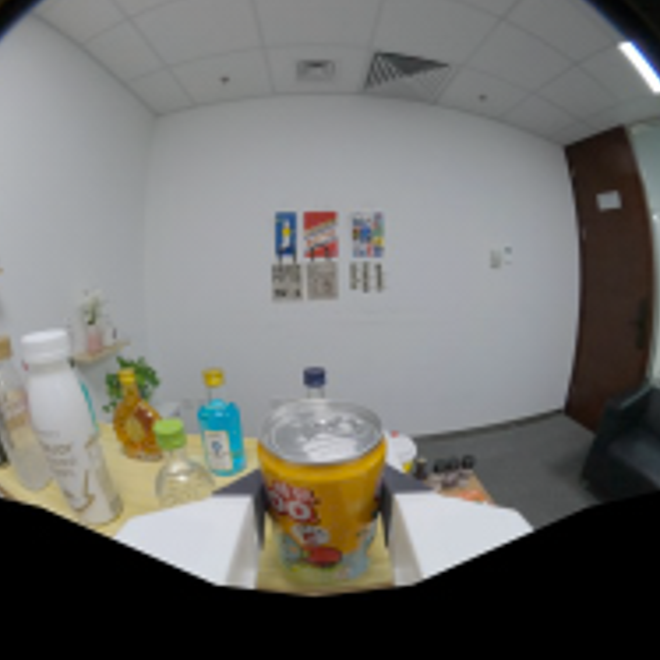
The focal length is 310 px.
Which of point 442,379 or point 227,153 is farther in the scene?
point 442,379

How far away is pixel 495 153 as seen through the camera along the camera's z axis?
182.4 cm

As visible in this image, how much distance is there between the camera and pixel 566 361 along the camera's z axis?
7.108ft

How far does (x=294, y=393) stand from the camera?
2.044 meters

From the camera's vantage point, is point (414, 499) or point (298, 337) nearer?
point (414, 499)

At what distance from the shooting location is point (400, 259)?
6.332 ft

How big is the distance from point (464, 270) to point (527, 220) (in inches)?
29.85

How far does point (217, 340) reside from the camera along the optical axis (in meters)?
1.947

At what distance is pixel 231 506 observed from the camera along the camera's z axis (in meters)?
0.088

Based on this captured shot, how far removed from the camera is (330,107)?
1.715 m

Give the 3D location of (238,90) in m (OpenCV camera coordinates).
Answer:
(-0.599, -1.623, 1.536)

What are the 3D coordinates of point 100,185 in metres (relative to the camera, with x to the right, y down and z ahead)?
(-1.265, -0.799, 1.205)

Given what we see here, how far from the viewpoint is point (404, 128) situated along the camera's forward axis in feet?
5.803

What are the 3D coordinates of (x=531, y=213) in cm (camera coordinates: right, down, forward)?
(160.6, -89.7, 192.0)

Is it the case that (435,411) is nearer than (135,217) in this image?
No

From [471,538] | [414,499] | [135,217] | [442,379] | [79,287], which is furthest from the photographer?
[442,379]

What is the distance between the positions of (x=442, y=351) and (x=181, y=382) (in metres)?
1.847

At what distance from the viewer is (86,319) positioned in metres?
1.143

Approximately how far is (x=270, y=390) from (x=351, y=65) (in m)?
2.205

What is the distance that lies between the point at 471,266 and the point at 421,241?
408mm

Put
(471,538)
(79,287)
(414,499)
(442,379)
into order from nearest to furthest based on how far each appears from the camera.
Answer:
(471,538), (414,499), (79,287), (442,379)

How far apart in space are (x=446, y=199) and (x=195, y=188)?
5.572ft

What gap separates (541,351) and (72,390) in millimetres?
2772
